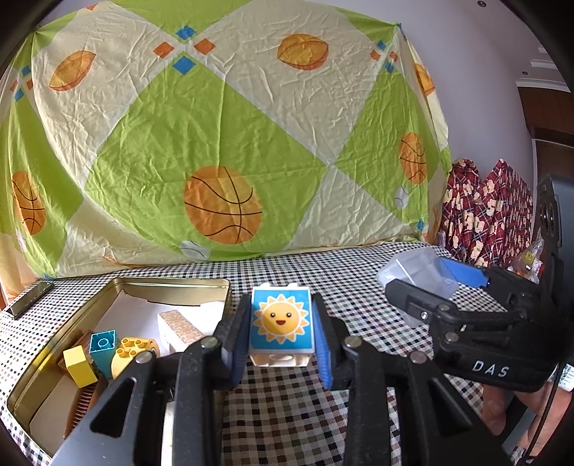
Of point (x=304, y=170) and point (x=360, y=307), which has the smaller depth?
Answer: point (x=360, y=307)
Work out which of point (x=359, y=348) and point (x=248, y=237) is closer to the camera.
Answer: point (x=359, y=348)
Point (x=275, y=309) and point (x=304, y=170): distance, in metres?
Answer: 0.394
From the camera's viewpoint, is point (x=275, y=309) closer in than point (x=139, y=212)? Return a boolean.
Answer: true
